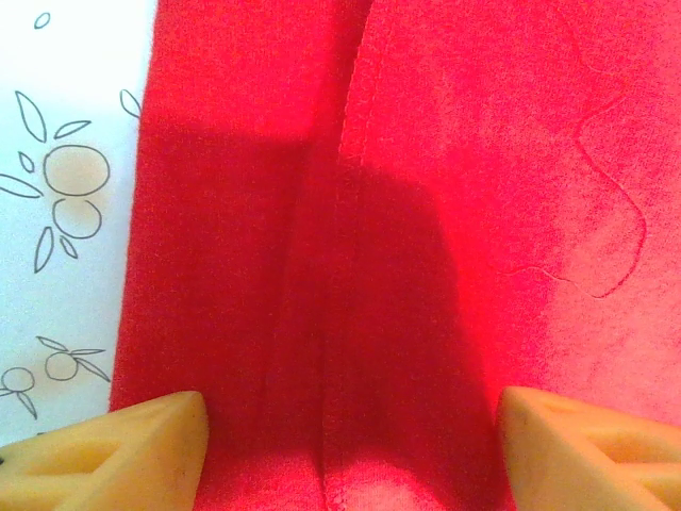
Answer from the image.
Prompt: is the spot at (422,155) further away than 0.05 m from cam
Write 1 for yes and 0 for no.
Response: 1

